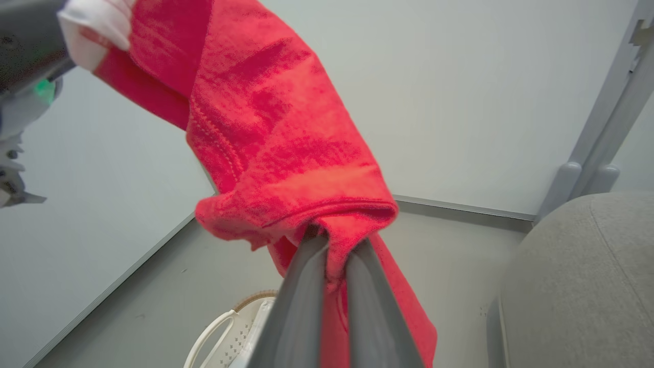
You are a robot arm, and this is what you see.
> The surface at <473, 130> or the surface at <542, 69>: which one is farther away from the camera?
the surface at <473, 130>
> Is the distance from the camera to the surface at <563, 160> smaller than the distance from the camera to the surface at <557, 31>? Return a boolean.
false
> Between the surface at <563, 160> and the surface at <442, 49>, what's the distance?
0.356 metres
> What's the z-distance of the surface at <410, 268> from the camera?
0.654 metres
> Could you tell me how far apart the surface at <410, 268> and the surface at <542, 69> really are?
0.503 metres
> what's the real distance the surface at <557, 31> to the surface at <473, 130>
0.215 metres
